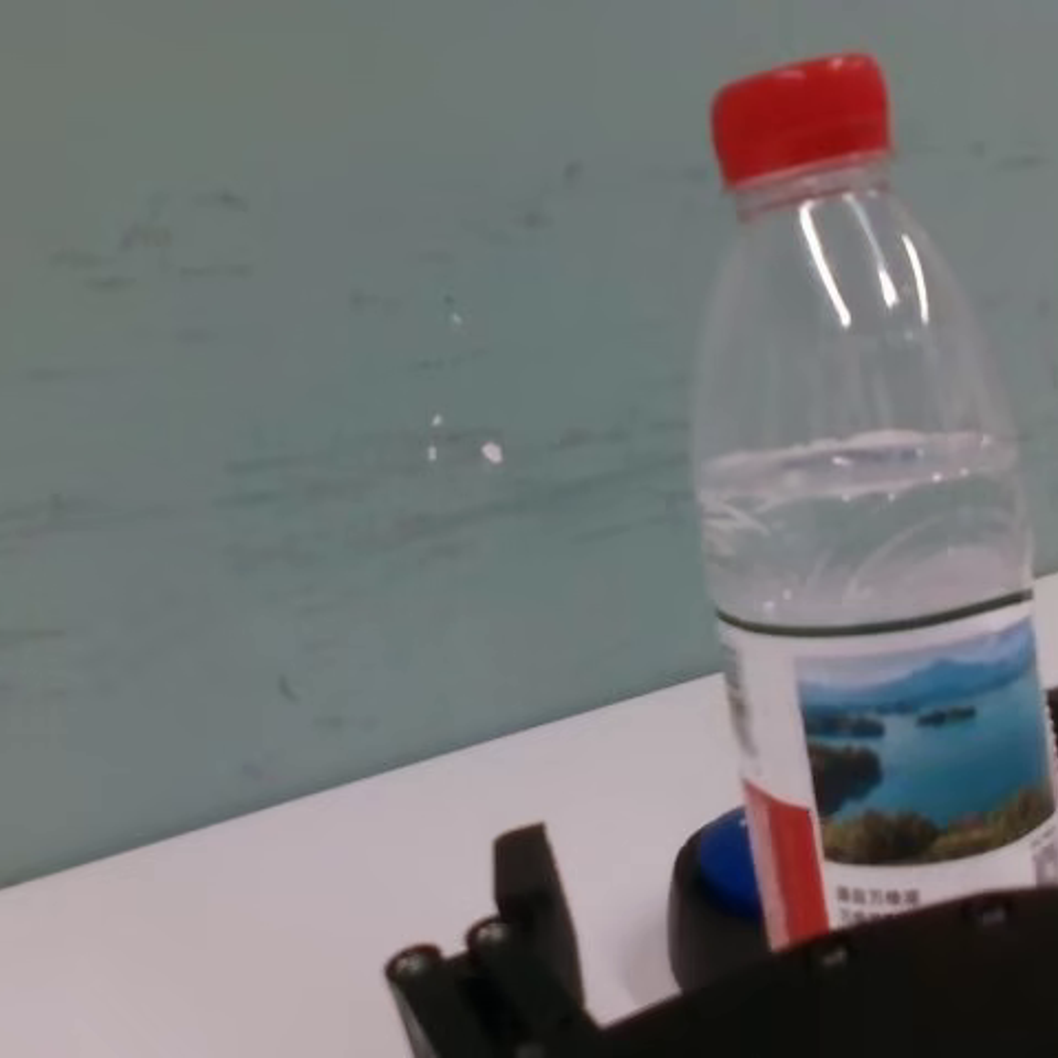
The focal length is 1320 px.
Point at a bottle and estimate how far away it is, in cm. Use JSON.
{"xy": [865, 508], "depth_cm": 23.9}
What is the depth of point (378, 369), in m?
0.54
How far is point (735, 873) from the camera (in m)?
0.35
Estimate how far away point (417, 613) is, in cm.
55.8
